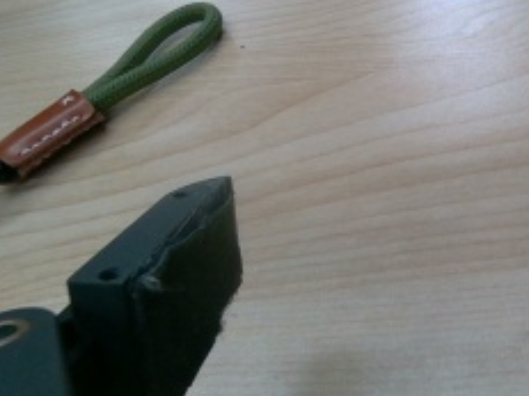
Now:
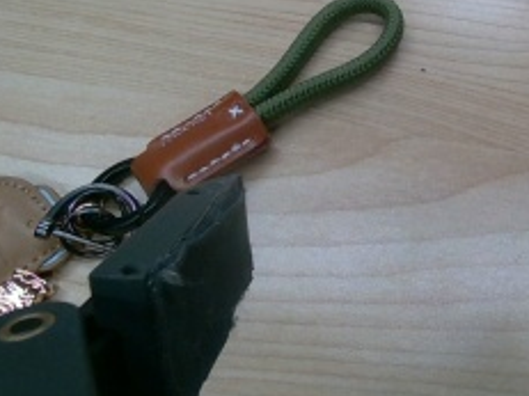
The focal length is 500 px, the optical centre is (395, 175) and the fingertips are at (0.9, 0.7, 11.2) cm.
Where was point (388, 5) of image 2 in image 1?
[207, 9]
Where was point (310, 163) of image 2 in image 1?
[141, 131]
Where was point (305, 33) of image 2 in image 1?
[137, 42]
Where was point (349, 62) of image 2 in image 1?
[170, 52]
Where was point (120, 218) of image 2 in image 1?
out of view
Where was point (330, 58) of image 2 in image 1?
[156, 53]
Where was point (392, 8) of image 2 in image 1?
[210, 9]
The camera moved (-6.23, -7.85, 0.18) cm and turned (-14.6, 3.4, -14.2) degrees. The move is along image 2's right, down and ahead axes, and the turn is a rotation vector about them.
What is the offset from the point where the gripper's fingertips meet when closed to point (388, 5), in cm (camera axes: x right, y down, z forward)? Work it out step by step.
In image 1: (207, 9)
Lens distortion: small
Corrected for the turn = (207, 9) rotated by (14.6, -3.4, 14.2) degrees = (214, -210)
Parallax in y = -210 - 5 = -215 px
Pixels from centre = -210 - 175 = -385 px
Depth = (focal length * move down - pixels from centre * move ahead) / parallax = (500 * (-7.85) - (-385) * 0.18) / (-215) = (-3925 - (-69.3)) / (-215) = -3855.7 / (-215) = 17.9 cm
Right of the camera = (x - centre x) * depth / focal length = (388 - 395) * 17.9 / 500 = -0.3 cm
Down from the camera = (y - centre y) * depth / focal length = (5 - 175) * 17.9 / 500 = -6.1 cm
From the fingertips = (right, down, depth) - fingertips = (-0.3, -6.1, 17.9) - (0.9, 0.7, 11.2) = (-1.2, -6.8, 6.7) cm
Would closing now pinch that exact spot? no
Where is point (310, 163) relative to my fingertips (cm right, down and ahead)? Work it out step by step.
In image 1: (141, 131)
Lens distortion: small
Corrected for the turn = (141, 131) rotated by (14.6, -3.4, 14.2) degrees = (119, -80)
Parallax in y = -80 - 163 = -243 px
Pixels from centre = -80 - 175 = -255 px
Depth = (focal length * move down - pixels from centre * move ahead) / parallax = (500 * (-7.85) - (-255) * 0.18) / (-243) = (-3925 - (-45.9)) / (-243) = -3879.1 / (-243) = 16.0 cm
Right of the camera = (x - centre x) * depth / focal length = (310 - 395) * 16.0 / 500 = -2.7 cm
Down from the camera = (y - centre y) * depth / focal length = (163 - 175) * 16.0 / 500 = -0.4 cm
From the fingertips = (right, down, depth) - fingertips = (-2.7, -0.4, 16.0) - (0.9, 0.7, 11.2) = (-3.6, -1.1, 4.8) cm
Would closing now pinch that exact spot? no
